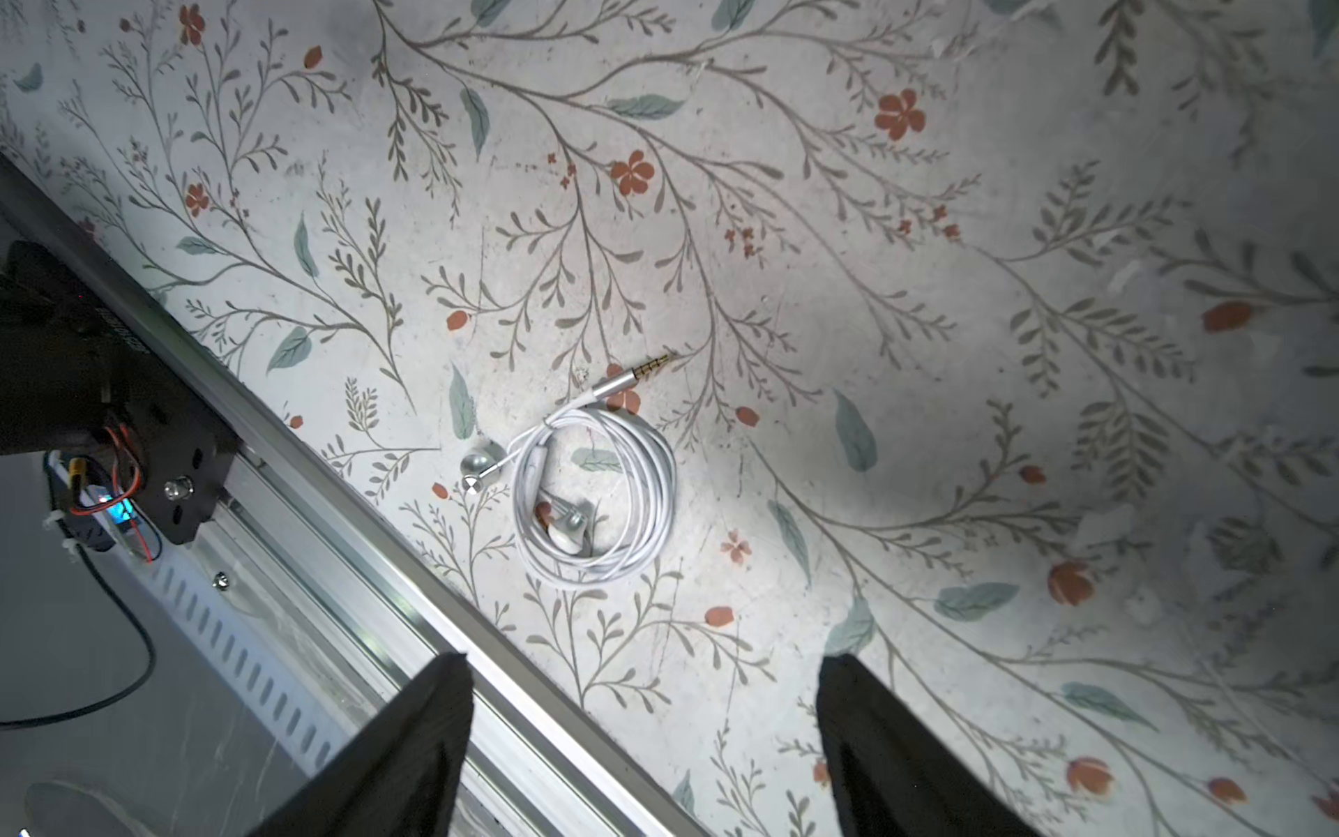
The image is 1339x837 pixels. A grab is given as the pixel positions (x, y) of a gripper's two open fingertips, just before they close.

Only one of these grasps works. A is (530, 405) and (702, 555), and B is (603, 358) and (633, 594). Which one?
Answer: B

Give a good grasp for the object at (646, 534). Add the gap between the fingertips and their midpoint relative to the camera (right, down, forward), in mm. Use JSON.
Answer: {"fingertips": [[500, 502], [695, 467]], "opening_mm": 86, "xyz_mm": [-23, 28, 187]}

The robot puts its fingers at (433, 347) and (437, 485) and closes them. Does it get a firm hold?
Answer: No

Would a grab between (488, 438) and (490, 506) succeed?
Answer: Yes

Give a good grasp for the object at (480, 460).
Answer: [[487, 431], [494, 514]]

